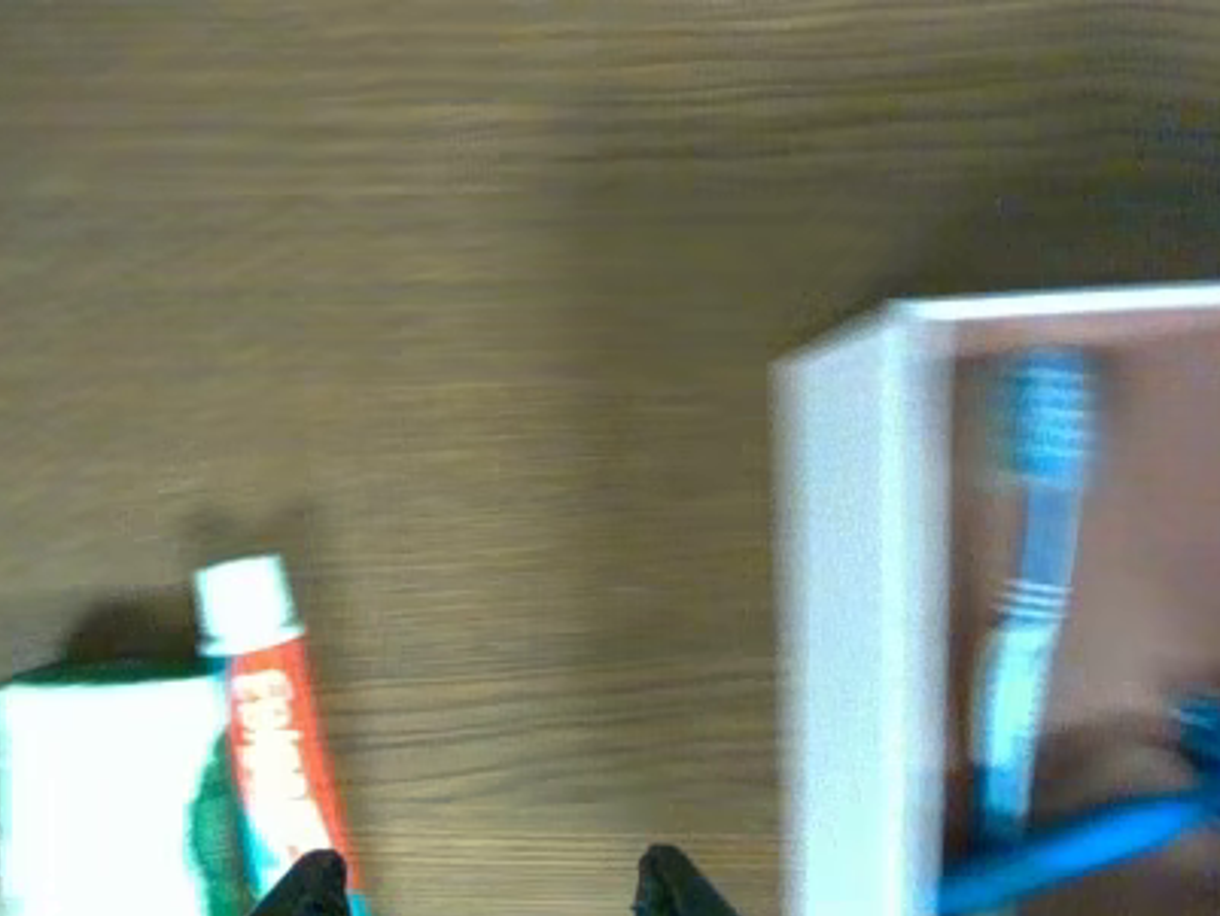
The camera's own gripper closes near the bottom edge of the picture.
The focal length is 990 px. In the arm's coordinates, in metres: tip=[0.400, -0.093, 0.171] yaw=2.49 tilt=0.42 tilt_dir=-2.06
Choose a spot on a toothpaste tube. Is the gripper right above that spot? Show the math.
Toothpaste tube: pixel (250, 634)
Going straight down, the gripper lands at: (543, 644)
Error right in the picture ~ -0.076 m
Error up in the picture ~ 0.004 m
Picture right, in the arm's axes = (cos(yaw), sin(yaw)) = (cos(2.49), sin(2.49)) = (-0.795, 0.606)
Picture up, in the arm's axes = (-sin(yaw), cos(yaw)) = (-0.606, -0.795)
Move = error right * picture right + error up * picture up = -0.076 * (-0.795, 0.606) + 0.004 * (-0.606, -0.795) = (0.058, -0.049) m
Target = tip + move = (0.400, -0.093) + (0.058, -0.049) = (0.458, -0.142) m
Length of the move = sqrt(0.058**2 + (-0.049)**2) = 0.076 m
Lined up (within 0.02 m)? 0.076 >= 0.02, so no
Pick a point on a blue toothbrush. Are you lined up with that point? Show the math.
Blue toothbrush: pixel (1051, 378)
Going straight down, the gripper lands at: (543, 644)
Error right in the picture ~ 0.128 m
Error up in the picture ~ 0.073 m
Picture right, in the arm's axes = (cos(yaw), sin(yaw)) = (cos(2.49), sin(2.49)) = (-0.795, 0.606)
Picture up, in the arm's axes = (-sin(yaw), cos(yaw)) = (-0.606, -0.795)
Move = error right * picture right + error up * picture up = 0.128 * (-0.795, 0.606) + 0.073 * (-0.606, -0.795) = (-0.146, 0.020) m
Target = tip + move = (0.400, -0.093) + (-0.146, 0.020) = (0.254, -0.073) m
Length of the move = sqrt((-0.146)**2 + 0.020**2) = 0.147 m
Lined up (within 0.02 m)? 0.147 >= 0.02, so no
